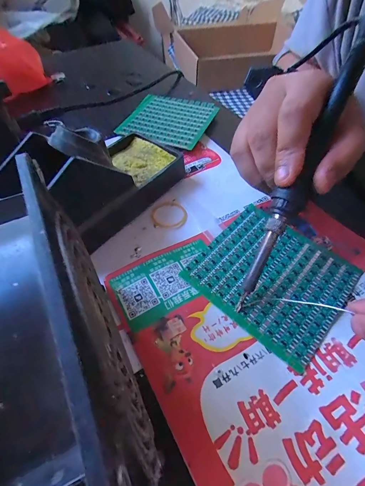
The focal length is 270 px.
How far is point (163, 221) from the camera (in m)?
0.246
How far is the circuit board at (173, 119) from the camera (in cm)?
33.5
